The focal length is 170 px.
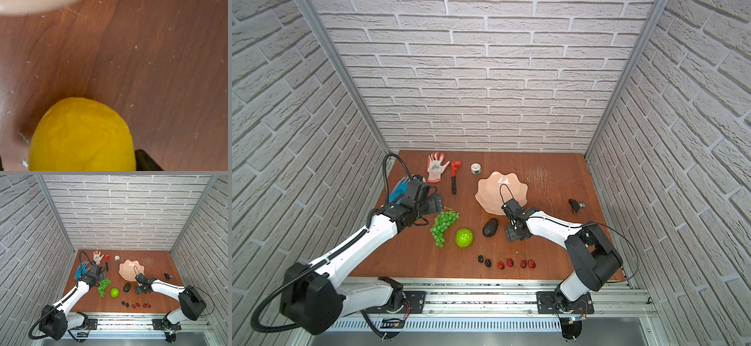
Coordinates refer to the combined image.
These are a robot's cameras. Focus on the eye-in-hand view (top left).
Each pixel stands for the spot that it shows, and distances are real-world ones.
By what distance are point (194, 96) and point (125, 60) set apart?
0.181ft

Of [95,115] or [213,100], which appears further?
[213,100]

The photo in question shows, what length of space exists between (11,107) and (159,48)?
100 millimetres

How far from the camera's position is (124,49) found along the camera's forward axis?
0.360 feet

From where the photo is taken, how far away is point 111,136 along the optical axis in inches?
3.15

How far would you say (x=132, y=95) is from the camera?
0.395 ft

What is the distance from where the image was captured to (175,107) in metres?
0.134

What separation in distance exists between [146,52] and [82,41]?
4.2 centimetres

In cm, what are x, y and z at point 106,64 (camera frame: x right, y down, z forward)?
(-0.5, -1.2, 10.9)

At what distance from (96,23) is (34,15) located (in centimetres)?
3.6

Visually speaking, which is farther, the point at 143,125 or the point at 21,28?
the point at 143,125

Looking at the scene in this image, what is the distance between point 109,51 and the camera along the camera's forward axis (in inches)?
4.21

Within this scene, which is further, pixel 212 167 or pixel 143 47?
pixel 212 167

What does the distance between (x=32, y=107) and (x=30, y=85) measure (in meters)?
0.014

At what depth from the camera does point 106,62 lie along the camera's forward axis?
0.108m

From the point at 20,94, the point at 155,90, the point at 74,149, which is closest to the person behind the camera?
the point at 74,149

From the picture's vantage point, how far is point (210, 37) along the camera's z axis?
127mm

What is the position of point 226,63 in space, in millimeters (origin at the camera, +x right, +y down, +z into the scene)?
(71, -15, 136)

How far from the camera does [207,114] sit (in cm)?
14.3

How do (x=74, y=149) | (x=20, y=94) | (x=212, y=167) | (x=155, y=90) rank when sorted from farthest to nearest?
(x=212, y=167), (x=155, y=90), (x=20, y=94), (x=74, y=149)

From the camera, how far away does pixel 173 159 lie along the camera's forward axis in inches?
5.74

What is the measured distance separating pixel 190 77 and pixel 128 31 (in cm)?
5.3

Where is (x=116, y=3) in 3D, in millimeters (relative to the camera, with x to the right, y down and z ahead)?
(1, -45, 100)
